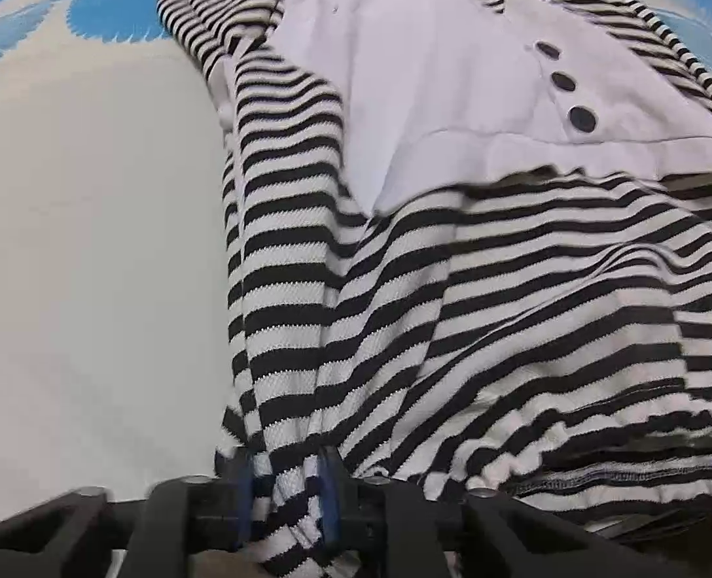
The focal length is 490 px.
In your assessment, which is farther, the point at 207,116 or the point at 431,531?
the point at 207,116

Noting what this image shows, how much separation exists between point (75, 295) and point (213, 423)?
0.10 metres

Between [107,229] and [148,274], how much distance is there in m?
0.04

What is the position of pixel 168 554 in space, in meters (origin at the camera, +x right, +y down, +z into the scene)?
(-0.028, 0.041, 0.064)

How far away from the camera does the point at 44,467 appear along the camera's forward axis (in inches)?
6.89

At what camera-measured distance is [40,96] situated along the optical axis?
0.32 m

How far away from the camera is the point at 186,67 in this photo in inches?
13.35

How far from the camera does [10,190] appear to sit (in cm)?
26.3

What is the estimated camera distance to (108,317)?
0.717 feet

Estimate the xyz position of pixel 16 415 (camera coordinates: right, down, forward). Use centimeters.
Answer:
(-15.9, 5.7, 18.6)

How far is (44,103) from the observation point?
12.42 inches

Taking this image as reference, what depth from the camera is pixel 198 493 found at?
0.312 feet

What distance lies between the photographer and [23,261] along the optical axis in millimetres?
234

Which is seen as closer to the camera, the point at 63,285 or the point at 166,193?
the point at 63,285

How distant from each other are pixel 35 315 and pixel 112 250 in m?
0.06

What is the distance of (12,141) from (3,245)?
0.11m

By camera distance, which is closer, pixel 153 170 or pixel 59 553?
pixel 59 553

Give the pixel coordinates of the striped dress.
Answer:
(463, 270)
